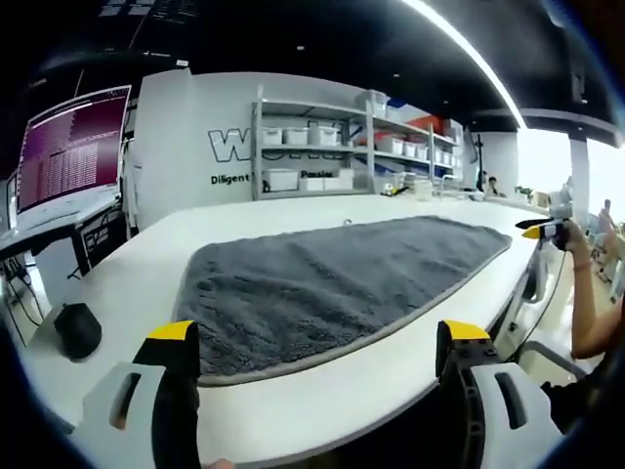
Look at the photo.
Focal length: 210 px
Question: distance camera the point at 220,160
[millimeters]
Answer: About 2433 millimeters

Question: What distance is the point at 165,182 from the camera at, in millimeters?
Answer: About 2107 millimeters

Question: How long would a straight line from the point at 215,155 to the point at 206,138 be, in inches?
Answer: About 11.2 inches

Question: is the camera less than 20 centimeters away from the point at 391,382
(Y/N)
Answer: Y

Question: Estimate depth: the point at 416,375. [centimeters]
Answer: About 10.7 centimeters

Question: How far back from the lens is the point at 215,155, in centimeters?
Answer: About 238.3 centimeters

